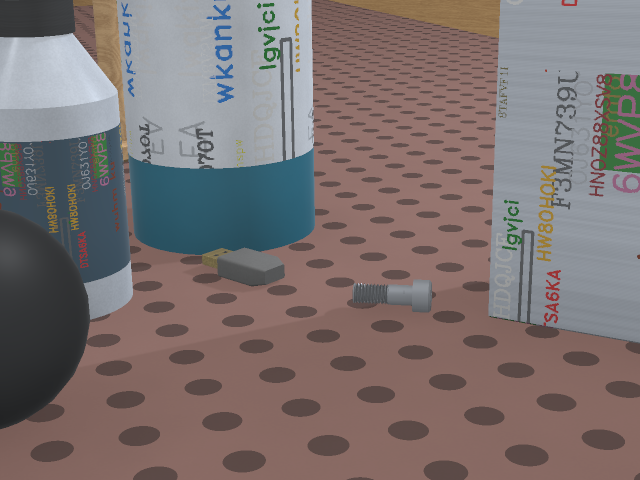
deeper object, point (x=320, y=44) vs point (x=81, y=243) - Point (x=320, y=44)
sensor-to-USB stick at (x=245, y=266) distance - 420 millimetres
camera distance point (x=492, y=110) minus the bolt at (x=396, y=294) - 387 millimetres
point (x=37, y=14) camera range - 364 millimetres
camera range to point (x=529, y=281) - 373 millimetres
point (x=9, y=373) z distance from camera - 278 millimetres
Euclidean point (x=9, y=373)–the bolt at (x=396, y=294) - 159 millimetres
point (x=372, y=418) camera depth - 311 millimetres
